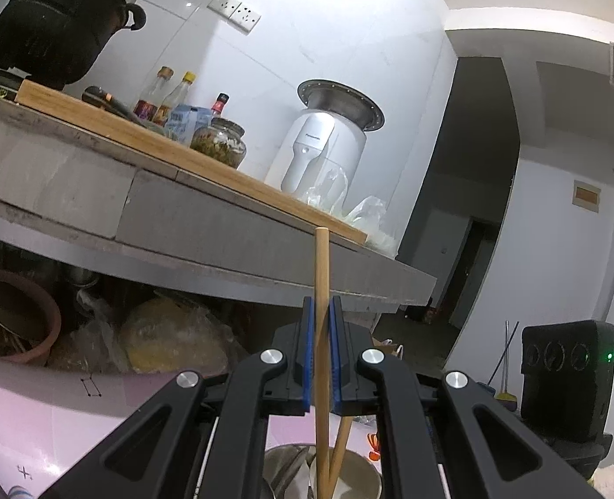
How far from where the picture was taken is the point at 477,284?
13.245 ft

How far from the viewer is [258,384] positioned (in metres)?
0.071

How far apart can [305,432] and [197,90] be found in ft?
2.773

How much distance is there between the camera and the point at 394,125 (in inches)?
46.98

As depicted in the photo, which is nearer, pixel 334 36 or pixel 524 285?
pixel 334 36

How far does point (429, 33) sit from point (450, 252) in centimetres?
388.4

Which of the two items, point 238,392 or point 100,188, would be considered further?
point 100,188

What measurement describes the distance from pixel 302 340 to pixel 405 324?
414.0 cm

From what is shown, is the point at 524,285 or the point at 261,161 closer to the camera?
the point at 261,161

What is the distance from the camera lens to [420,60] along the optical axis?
1170 mm

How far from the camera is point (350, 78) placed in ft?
3.079

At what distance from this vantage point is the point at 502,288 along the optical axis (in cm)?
197.8

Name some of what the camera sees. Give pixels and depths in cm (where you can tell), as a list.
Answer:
- wooden chopstick (321, 262)
- white appliance (320, 156): 62.8 cm

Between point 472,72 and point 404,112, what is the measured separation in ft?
5.818

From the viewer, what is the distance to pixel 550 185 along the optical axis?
1.692m

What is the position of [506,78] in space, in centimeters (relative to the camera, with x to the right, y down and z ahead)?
(151.3, -129.4, 132.0)

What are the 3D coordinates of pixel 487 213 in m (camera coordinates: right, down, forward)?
(3.100, -0.600, 3.863)

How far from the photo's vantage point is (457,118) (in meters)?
2.906
